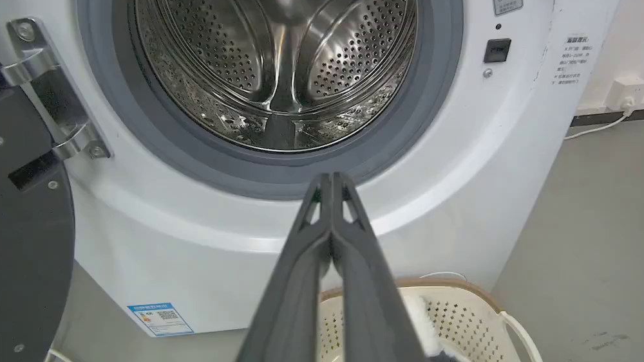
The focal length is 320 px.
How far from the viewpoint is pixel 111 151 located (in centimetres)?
33.2

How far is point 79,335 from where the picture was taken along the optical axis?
2.002ft

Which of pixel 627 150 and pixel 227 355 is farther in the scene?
pixel 627 150

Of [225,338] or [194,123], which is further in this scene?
[225,338]

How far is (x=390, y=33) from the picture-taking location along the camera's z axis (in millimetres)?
632

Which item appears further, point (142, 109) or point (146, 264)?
point (146, 264)

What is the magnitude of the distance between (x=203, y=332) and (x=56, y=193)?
404 mm

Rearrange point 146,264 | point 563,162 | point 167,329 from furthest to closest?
point 563,162, point 167,329, point 146,264

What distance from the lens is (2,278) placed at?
264 millimetres

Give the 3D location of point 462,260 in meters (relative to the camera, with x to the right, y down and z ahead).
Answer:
(0.207, 0.118, 0.466)

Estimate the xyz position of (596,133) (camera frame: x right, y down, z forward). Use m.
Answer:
(0.865, -0.149, 0.930)

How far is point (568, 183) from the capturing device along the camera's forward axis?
787mm

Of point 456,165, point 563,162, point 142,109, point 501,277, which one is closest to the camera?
point 142,109

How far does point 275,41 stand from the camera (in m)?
0.631

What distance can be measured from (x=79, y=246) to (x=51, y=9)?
0.280 meters

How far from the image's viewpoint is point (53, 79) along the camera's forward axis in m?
0.275

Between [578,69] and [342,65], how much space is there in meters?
0.467

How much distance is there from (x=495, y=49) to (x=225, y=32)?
20.35 inches

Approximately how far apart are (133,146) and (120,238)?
0.132 m

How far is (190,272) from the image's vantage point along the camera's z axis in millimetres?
446

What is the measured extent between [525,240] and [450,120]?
0.503 metres

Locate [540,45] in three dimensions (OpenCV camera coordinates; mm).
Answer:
(197, -123, 267)

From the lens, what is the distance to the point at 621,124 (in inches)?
37.46
